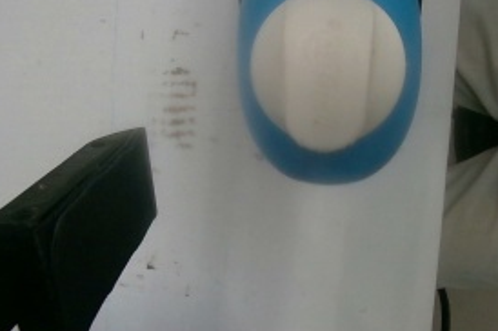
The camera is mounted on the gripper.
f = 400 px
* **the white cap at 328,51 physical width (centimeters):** 3.1
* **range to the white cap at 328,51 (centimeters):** 7.3
